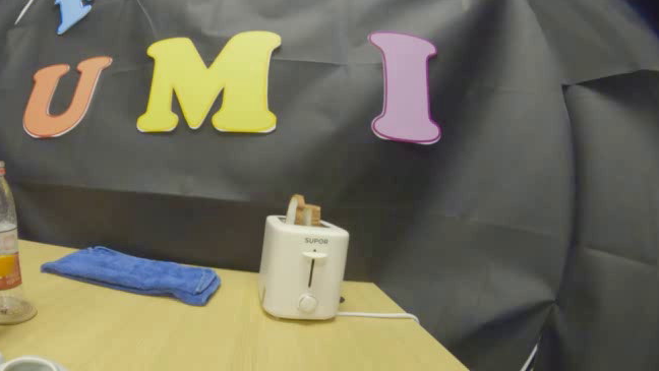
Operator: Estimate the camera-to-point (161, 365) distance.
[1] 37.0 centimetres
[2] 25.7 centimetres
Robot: [2] 25.7 centimetres
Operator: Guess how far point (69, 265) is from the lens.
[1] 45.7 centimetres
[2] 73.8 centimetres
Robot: [1] 45.7 centimetres
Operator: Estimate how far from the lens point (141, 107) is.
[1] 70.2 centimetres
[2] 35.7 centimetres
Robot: [1] 70.2 centimetres
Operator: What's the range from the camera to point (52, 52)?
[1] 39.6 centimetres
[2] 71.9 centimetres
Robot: [2] 71.9 centimetres
